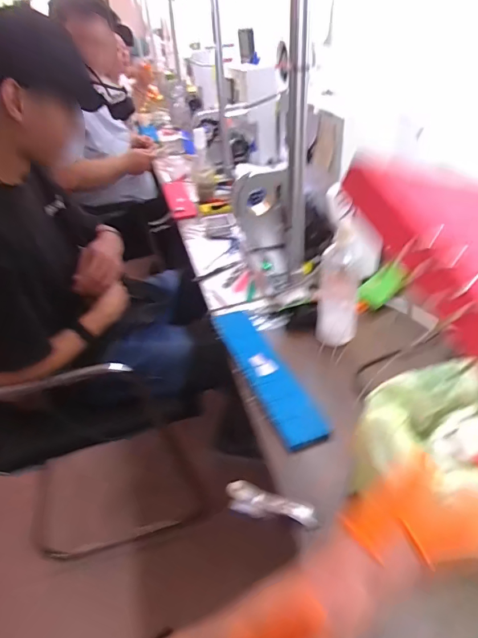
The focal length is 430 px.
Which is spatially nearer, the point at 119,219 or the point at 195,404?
the point at 195,404

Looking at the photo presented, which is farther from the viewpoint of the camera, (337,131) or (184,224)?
(184,224)

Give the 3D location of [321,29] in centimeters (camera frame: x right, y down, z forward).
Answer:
(24.8, -87.0, 134.7)

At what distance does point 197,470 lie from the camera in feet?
3.501

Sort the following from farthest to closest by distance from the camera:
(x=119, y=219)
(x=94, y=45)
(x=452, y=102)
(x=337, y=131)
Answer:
1. (x=119, y=219)
2. (x=94, y=45)
3. (x=452, y=102)
4. (x=337, y=131)

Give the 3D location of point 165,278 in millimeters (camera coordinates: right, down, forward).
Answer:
(-209, -112, 1215)

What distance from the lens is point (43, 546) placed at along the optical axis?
47.17 inches

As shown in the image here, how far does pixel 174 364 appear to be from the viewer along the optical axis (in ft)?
3.157

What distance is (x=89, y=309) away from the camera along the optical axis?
0.841 metres

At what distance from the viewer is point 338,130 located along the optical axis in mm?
756

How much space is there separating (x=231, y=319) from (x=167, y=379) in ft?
0.791

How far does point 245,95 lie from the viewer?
4.543 feet

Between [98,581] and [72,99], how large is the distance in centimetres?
129.0

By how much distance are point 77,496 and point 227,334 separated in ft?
2.497

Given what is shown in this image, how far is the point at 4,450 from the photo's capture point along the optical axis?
2.772 feet

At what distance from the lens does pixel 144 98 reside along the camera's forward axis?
235.0cm

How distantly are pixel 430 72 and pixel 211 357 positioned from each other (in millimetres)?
809

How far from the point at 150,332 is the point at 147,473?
48.4 cm

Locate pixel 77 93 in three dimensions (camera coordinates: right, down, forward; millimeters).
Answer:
(-311, -430, 836)

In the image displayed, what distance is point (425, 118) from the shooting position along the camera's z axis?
103.1 centimetres

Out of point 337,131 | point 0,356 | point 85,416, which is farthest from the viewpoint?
point 0,356

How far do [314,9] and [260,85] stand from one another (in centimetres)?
24.1

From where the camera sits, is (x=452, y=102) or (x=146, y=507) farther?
(x=146, y=507)
